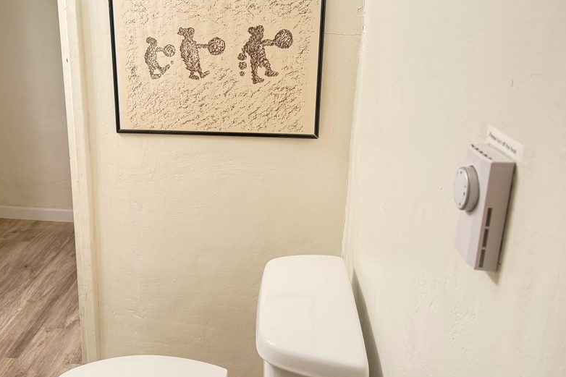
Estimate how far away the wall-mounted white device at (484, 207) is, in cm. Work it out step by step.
Edges: (490, 146), (469, 266)
Actual size ≈ 12.5 cm
Size in the image = √((490 − 469)² + (266 − 146)²) = 122 px
Focal length ≈ 530 px
Depth = focal length × actual size ÷ size in the image = 530 × 12.5 ÷ 122 = 54.3 cm
